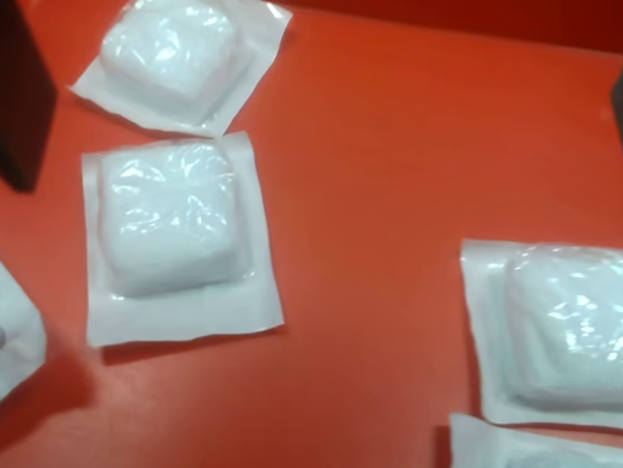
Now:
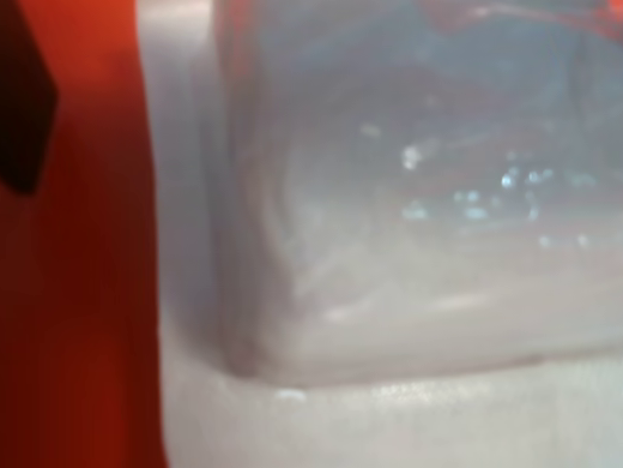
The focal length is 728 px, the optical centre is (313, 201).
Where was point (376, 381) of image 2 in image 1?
[153, 291]
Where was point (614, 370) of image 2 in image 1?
[225, 287]
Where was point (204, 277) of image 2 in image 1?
[102, 260]
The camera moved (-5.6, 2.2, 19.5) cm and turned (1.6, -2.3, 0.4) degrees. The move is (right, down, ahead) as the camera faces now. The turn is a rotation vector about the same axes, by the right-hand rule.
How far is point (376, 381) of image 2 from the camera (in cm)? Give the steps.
In image 1: (153, 291)
Lens distortion: small
With the camera's turn undone = (153, 291) rotated by (-1.6, 2.3, -0.4) degrees = (184, 312)
Parallax in x = 184 - 376 = -192 px
Pixels from centre = 184 - 313 = -129 px
Depth = (focal length × move right - pixels from centre × move ahead) / parallax = (728 × (-5.6) - (-129) × 19.5) / (-192) = (-4076.8 - (-2515.5)) / (-192) = -1561.3 / (-192) = 8.1 cm
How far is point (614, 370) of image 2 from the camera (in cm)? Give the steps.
In image 1: (225, 287)
Lens distortion: small
With the camera's turn undone = (225, 287) rotated by (-1.6, 2.3, -0.4) degrees = (255, 308)
Parallax in x = 255 - 614 = -359 px
Pixels from centre = 255 - 313 = -58 px
Depth = (focal length × move right - pixels from centre × move ahead) / parallax = (728 × (-5.6) - (-58) × 19.5) / (-359) = (-4076.8 - (-1131)) / (-359) = -2945.8 / (-359) = 8.2 cm
